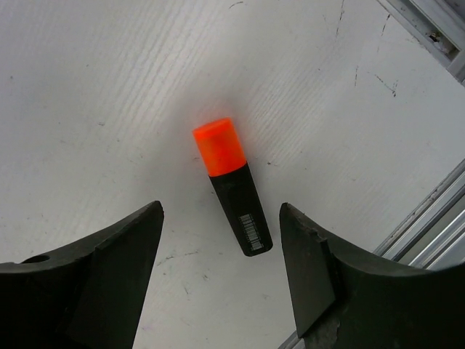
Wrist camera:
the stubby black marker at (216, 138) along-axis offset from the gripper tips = 5.1 centimeters
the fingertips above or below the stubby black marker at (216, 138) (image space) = below
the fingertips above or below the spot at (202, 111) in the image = below
